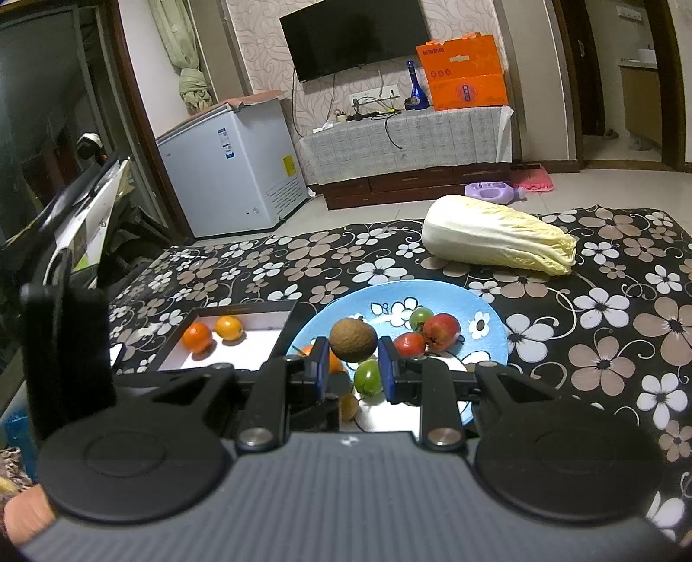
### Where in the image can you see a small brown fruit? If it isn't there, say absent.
x=353, y=340

